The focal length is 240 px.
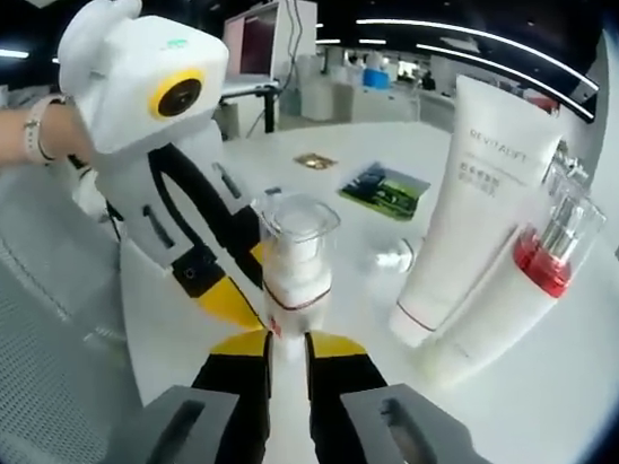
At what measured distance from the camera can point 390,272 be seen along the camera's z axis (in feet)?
0.78

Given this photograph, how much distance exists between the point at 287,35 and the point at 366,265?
4697mm

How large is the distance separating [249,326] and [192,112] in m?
0.12

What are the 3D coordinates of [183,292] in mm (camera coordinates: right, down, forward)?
(-117, 58, 197)

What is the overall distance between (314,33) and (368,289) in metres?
5.00

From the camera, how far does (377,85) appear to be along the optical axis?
2483 mm

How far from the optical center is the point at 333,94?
125.18 inches

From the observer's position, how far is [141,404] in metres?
0.11

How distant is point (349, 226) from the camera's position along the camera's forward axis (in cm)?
29.4

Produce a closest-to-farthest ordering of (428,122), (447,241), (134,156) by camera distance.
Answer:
(134,156)
(447,241)
(428,122)

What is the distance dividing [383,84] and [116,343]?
10.679 ft

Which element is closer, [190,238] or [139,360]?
[190,238]

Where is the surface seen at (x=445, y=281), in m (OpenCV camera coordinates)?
(0.083, 0.030, 0.127)

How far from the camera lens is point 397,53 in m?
3.71

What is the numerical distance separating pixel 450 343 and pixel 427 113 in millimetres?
2095

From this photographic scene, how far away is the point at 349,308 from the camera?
0.20 m

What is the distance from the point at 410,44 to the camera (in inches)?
138.61

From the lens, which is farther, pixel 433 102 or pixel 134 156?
pixel 433 102

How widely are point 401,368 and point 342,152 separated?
442 mm

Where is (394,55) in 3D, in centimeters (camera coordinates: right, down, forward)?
(186.2, -360.9, 374.4)

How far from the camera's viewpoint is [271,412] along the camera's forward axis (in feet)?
0.41

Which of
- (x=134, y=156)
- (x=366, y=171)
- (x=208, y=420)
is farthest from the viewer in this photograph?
(x=366, y=171)
